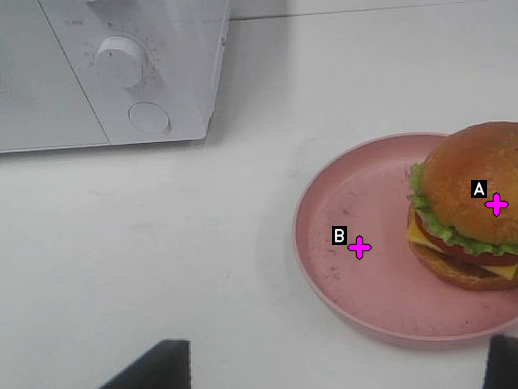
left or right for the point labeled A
right
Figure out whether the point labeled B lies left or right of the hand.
right
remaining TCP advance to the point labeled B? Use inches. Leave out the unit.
12
